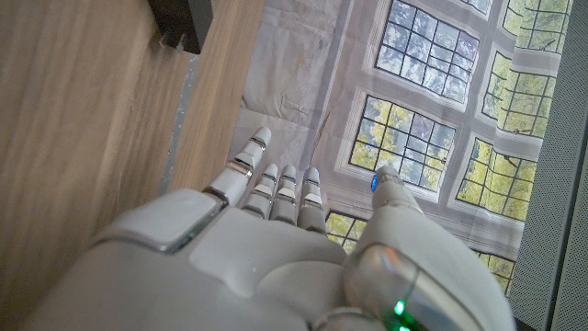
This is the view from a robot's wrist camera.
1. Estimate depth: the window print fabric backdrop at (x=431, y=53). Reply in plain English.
Relative to the camera, the window print fabric backdrop at (x=431, y=53) sits at a depth of 21 in.
